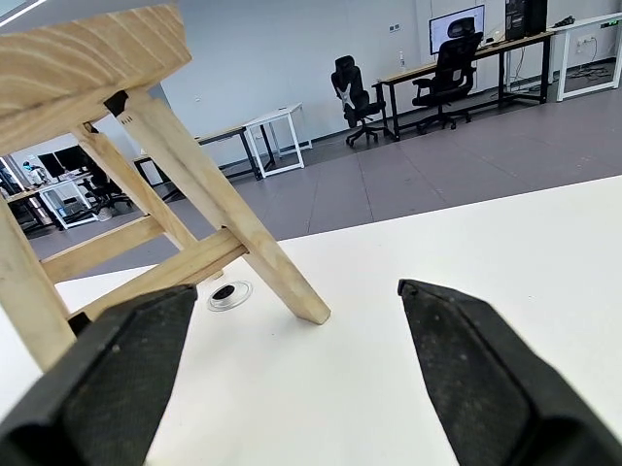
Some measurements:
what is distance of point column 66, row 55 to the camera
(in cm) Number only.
12.5
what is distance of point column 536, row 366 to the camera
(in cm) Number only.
5.5
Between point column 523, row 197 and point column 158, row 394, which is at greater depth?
point column 523, row 197
